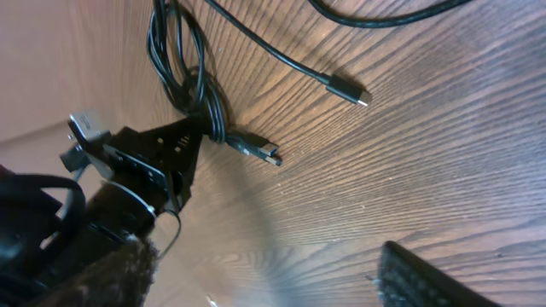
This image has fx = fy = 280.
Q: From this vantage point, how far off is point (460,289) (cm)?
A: Approximately 6.2 cm.
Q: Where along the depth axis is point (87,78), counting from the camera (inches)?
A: I'd say 24.5 in.
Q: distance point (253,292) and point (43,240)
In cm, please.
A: Roughly 42.7 cm in a straight line.
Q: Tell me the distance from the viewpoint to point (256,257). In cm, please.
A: I'd say 44.7 cm.
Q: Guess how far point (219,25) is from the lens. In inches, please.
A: That's 9.7 in.
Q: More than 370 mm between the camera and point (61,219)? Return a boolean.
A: False
